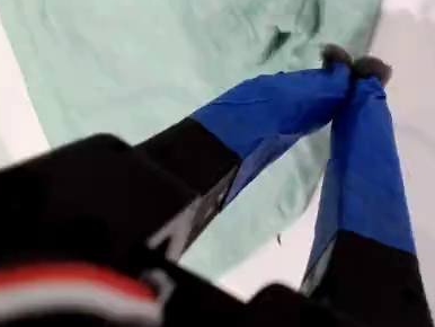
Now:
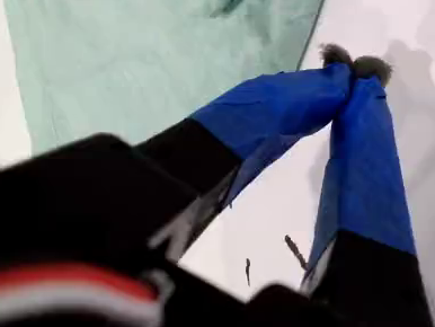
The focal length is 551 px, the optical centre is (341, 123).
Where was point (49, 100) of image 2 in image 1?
[67, 122]
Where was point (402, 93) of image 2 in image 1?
out of view
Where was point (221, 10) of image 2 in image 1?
[257, 64]
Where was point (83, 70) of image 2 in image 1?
[105, 99]
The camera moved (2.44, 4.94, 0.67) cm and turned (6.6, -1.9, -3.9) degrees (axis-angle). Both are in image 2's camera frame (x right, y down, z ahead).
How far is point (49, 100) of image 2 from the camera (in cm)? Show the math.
In image 1: (67, 122)
Lens distortion: small
With the camera's turn undone = (67, 122) rotated by (-6.6, 1.9, 3.9) degrees = (87, 167)
Shift in y = 167 - 100 = 67 px
Pixels from centre = 167 - 123 = 44 px
Depth = (focal length * move down - pixels from centre * move ahead) / shift = (551 * 4.94 - 44 * 0.67) / 67 = (2721.94 - 29.48) / 67 = 2692.46 / 67 = 40.2 cm
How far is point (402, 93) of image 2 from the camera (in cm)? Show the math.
In image 1: out of view, so can't triangulate
Depth by eye: about 18.4 cm
